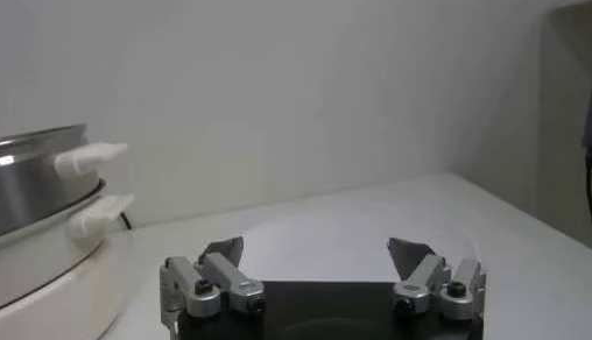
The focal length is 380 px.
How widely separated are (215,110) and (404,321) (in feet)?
2.024

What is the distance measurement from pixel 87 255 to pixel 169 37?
1.379ft

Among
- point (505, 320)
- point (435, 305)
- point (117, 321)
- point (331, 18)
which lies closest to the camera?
point (435, 305)

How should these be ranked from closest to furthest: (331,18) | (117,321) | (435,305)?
(435,305) → (117,321) → (331,18)

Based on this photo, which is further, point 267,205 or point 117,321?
point 267,205

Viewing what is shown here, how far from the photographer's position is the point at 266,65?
68.8cm

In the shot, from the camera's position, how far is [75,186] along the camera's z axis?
385mm

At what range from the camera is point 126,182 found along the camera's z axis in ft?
2.401

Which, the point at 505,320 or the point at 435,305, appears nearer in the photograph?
the point at 435,305

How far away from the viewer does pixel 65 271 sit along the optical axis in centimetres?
37.1

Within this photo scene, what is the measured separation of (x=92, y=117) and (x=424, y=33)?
2.071 ft

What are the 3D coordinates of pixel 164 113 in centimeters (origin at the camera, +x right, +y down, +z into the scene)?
(-24.2, -10.5, 70.3)

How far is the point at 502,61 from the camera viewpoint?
27.93 inches

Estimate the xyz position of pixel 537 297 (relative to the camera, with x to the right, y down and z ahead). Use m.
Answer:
(0.223, 0.117, 0.352)

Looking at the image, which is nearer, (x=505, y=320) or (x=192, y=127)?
(x=505, y=320)

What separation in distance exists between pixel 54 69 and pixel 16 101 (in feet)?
0.311

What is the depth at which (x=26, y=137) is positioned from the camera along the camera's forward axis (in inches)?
13.34

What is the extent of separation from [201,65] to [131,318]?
43.3 centimetres

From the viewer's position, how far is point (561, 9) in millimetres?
688

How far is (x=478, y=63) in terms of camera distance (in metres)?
0.708

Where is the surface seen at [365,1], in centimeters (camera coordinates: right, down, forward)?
(12.4, -30.1, 66.8)

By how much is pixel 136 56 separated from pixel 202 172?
0.241 m

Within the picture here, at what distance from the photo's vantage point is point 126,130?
708 mm
